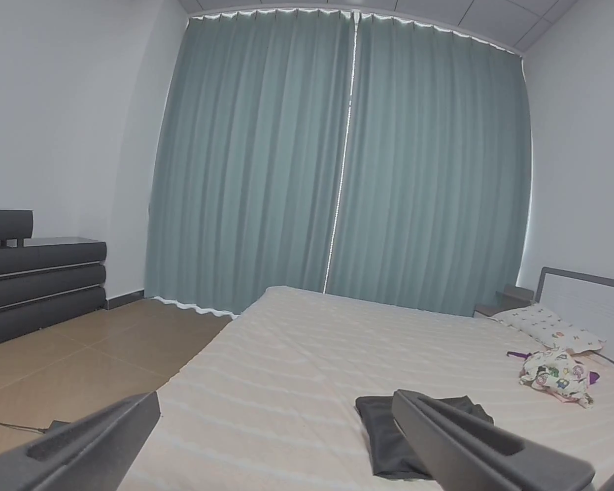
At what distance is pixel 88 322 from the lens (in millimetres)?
1326

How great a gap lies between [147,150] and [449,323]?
8.543 feet

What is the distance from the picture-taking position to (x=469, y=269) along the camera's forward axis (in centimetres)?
195.0

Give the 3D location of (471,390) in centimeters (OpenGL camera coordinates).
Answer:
(50.0, -40.8, -62.1)

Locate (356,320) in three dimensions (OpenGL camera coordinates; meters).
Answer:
(0.240, -0.350, -1.179)

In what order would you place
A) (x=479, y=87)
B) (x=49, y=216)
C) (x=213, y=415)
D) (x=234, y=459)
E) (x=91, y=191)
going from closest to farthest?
(x=234, y=459), (x=213, y=415), (x=49, y=216), (x=91, y=191), (x=479, y=87)

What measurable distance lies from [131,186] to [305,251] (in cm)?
152.9

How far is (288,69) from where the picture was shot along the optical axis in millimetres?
1963

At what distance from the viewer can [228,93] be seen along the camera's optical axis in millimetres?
2000

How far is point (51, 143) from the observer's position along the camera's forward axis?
1.194m

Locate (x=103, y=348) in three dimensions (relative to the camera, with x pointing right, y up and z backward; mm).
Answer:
(-1148, -575, -1098)

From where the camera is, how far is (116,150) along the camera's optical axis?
159.3cm

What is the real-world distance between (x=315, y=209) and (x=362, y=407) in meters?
1.654

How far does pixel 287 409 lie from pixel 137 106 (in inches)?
91.79

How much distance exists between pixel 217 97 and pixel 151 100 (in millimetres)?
581

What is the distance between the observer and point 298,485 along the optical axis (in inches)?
10.91

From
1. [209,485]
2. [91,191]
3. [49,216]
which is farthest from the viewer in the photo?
[91,191]

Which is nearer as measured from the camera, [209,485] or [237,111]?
[209,485]

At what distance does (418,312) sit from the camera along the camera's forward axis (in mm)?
1554

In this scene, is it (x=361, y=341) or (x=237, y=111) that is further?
(x=237, y=111)

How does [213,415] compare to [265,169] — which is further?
[265,169]

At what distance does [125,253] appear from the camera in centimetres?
180.6

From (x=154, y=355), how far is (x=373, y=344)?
3.858ft
